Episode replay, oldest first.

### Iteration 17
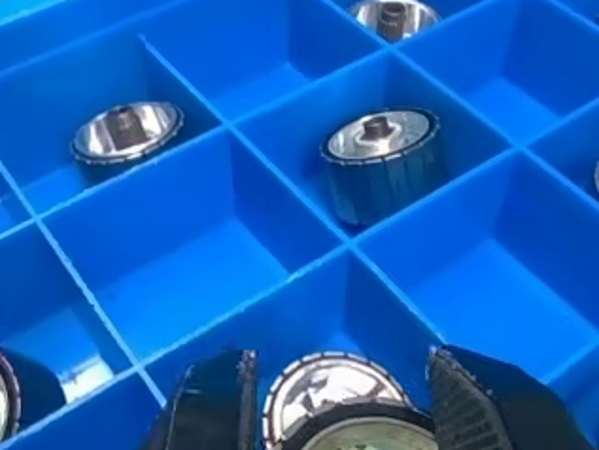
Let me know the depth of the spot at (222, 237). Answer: It's about 20.8 cm away.
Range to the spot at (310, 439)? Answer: Its depth is about 10.3 cm.
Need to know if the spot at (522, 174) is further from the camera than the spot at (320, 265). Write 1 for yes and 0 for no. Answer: 1

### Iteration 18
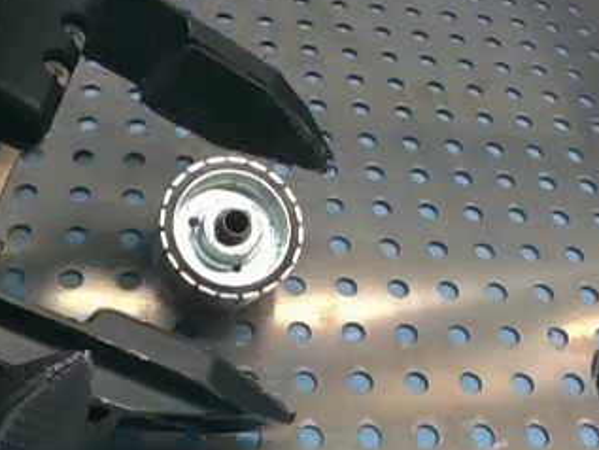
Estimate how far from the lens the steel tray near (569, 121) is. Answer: Close to 30.5 cm.
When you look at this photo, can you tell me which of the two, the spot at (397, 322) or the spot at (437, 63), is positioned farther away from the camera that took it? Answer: It would be the spot at (437, 63).
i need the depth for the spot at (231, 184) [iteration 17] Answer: The depth is 20.2 cm.
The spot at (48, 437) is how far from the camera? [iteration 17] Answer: The depth is 14.1 cm.
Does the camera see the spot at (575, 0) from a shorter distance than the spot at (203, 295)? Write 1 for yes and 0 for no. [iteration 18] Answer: 0
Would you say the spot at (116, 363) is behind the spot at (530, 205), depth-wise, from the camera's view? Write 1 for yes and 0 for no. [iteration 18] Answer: 0
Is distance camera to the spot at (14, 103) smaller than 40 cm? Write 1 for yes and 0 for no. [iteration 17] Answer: 1
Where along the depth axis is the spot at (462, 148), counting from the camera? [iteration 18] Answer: Roughly 28.1 cm from the viewpoint.
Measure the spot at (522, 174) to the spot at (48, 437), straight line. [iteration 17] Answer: 13.0 cm
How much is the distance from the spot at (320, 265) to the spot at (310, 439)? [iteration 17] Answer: 6.6 cm
